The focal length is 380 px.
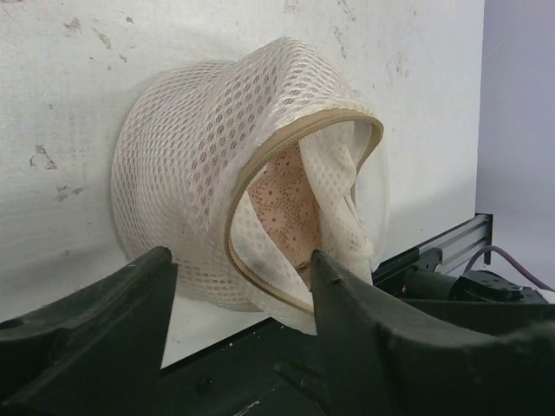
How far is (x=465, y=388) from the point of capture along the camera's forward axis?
45 millimetres

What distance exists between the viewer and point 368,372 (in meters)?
0.070

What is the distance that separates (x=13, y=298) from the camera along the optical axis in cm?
18.3

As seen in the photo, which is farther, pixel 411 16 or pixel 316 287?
pixel 411 16

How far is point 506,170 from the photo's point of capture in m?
0.651

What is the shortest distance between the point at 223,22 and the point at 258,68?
0.131m

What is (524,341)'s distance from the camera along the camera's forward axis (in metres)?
0.036

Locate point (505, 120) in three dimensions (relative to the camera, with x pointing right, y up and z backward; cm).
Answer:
(37.2, 14.3, -63.7)

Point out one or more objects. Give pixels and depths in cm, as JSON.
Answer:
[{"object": "laundry bag", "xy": [181, 173], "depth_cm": 16.3}]

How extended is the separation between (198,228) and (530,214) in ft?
2.158

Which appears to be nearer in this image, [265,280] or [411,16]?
[265,280]

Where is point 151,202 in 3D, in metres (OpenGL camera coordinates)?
(-0.063, 0.003, -0.183)

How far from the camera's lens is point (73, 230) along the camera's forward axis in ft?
0.659

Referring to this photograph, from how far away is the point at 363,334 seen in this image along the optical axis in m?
0.074

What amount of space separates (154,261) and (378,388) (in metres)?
0.082

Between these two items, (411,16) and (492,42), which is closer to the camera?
(411,16)

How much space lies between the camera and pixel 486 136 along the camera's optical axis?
656mm

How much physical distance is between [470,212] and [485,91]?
206 millimetres
